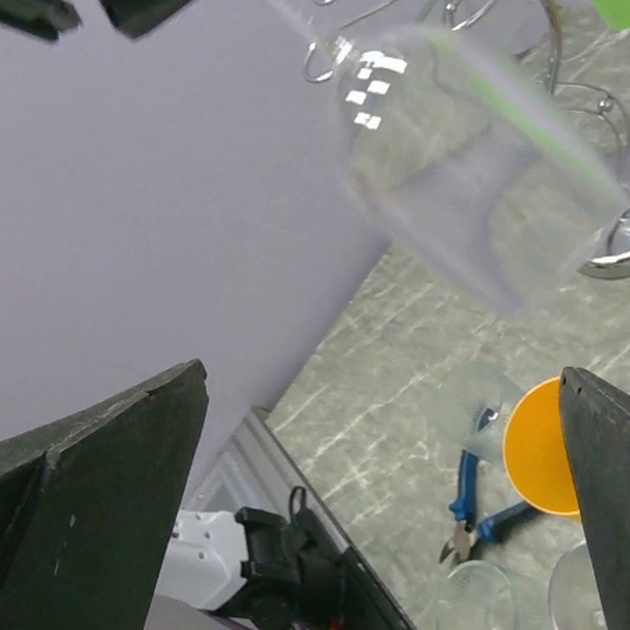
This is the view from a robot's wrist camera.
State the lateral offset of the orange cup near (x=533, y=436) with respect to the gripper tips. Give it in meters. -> 0.090 m to the right
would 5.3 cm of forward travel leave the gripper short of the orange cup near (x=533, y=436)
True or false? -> true
